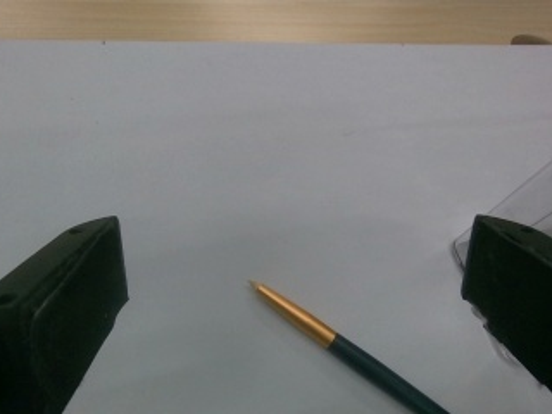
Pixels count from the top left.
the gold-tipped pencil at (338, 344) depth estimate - 14.6 centimetres
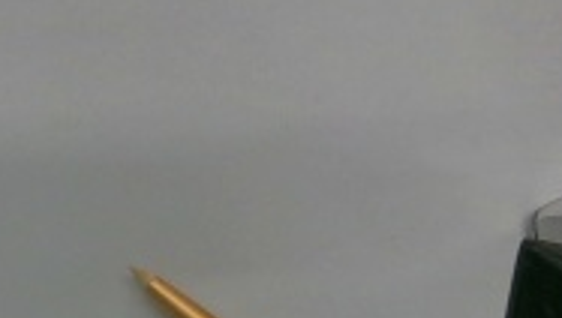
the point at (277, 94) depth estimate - 16.7 centimetres
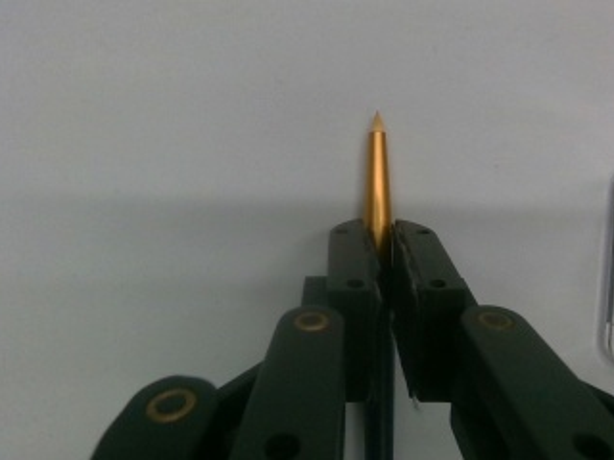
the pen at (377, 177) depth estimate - 10.7 centimetres
